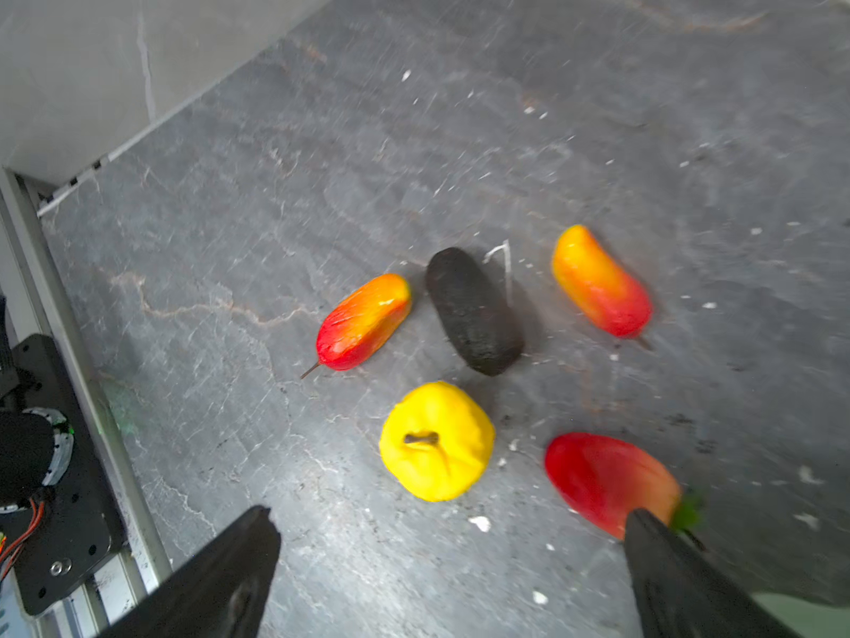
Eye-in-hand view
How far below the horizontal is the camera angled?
About 69 degrees.
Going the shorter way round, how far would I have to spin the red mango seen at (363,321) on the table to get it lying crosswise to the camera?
About 40 degrees.
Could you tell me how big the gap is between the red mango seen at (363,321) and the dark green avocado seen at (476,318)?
About 1.4 cm.
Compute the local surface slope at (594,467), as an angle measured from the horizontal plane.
About 27 degrees.
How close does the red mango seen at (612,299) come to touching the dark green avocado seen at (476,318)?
About 4.2 cm.
